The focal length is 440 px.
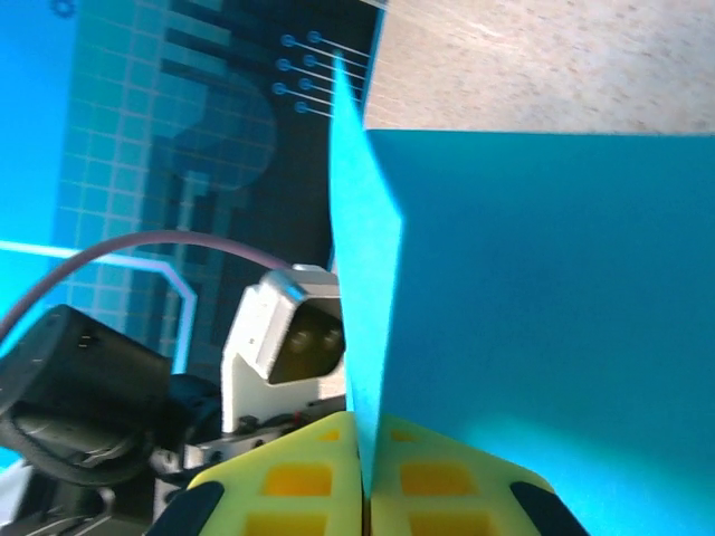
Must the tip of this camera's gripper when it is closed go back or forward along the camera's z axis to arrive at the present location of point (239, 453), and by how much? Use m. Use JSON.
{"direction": "forward", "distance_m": 0.082}

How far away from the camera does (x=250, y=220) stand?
705 mm

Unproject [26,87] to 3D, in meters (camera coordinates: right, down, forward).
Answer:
(-0.443, -0.246, 0.576)

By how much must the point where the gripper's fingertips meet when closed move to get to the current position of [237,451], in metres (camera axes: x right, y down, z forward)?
(-0.050, 0.037, 0.082)

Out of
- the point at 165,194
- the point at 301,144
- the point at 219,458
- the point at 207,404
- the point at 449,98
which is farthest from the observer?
the point at 301,144

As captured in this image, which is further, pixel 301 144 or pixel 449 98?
pixel 301 144

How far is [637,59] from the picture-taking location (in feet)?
0.834

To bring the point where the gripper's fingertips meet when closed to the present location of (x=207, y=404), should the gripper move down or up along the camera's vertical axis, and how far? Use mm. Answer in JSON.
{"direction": "down", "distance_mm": 34}

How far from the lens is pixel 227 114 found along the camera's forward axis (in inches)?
26.13

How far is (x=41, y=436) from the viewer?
0.588 ft

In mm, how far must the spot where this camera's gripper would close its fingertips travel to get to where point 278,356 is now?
81

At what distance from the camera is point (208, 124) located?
0.658 meters

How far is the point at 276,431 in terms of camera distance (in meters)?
0.187

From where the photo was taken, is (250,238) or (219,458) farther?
(250,238)

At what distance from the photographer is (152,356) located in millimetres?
221

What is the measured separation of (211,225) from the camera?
2.254ft

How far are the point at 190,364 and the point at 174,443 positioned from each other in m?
0.538

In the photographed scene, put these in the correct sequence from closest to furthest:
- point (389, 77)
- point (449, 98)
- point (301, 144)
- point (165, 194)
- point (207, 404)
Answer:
1. point (207, 404)
2. point (449, 98)
3. point (389, 77)
4. point (165, 194)
5. point (301, 144)

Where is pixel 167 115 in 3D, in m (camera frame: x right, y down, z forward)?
(-0.282, -0.230, 0.637)

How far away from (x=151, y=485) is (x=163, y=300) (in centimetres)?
49.7

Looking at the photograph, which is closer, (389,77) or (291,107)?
(389,77)

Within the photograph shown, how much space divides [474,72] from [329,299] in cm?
33.8

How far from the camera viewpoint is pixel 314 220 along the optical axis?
738mm

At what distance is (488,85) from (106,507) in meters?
0.416

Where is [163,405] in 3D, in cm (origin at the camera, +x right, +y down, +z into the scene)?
(-9.7, 6.6, 21.6)

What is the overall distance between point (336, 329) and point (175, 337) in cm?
59.9

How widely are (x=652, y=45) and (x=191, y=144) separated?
1.934ft
